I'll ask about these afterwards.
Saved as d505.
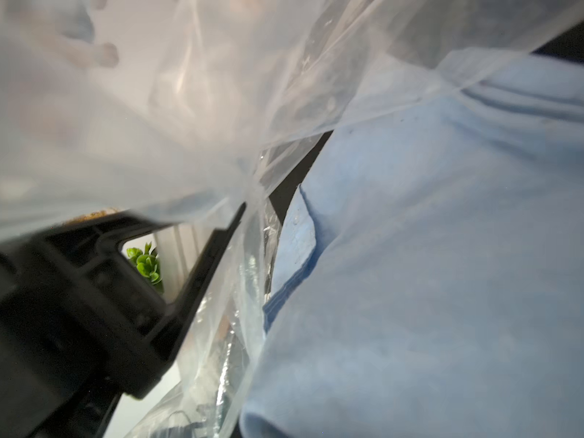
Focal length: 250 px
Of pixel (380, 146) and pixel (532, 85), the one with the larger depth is pixel (380, 146).
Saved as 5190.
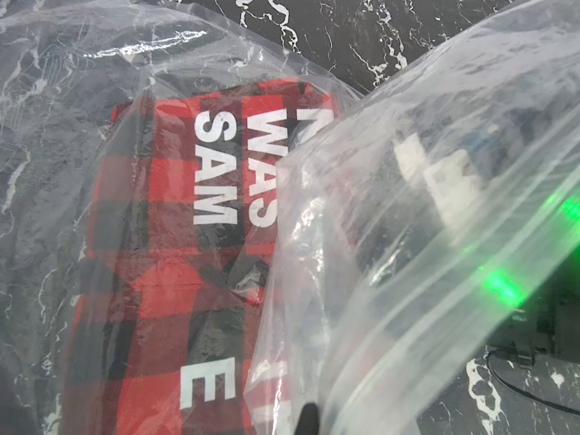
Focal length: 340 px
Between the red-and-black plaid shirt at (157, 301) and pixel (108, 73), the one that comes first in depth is the red-and-black plaid shirt at (157, 301).
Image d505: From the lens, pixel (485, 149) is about 0.11m away.
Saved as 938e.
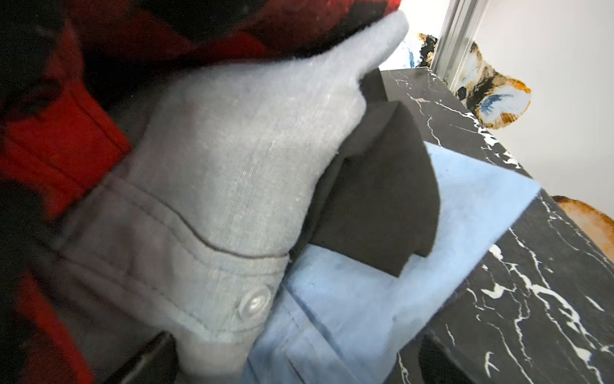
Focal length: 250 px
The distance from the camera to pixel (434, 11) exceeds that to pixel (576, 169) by 0.13m.
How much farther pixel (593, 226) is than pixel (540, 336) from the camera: 0.09m.
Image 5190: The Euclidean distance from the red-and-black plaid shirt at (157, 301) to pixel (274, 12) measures 0.34m.
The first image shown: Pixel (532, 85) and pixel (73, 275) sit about 0.18m from each other.
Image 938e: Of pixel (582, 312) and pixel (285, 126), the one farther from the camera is pixel (582, 312).
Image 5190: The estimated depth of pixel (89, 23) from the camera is 0.40m.
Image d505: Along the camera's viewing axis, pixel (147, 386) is 0.08m out.
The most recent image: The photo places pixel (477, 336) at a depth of 0.16m.
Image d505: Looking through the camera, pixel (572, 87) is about 0.09m away.
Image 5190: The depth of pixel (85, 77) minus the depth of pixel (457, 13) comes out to -0.08m.
